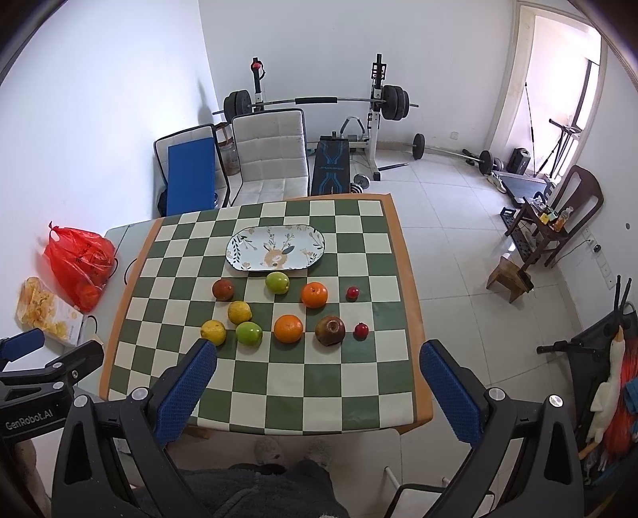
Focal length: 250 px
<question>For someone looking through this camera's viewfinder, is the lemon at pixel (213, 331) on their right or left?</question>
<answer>left</answer>
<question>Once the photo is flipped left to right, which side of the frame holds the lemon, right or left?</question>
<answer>right</answer>
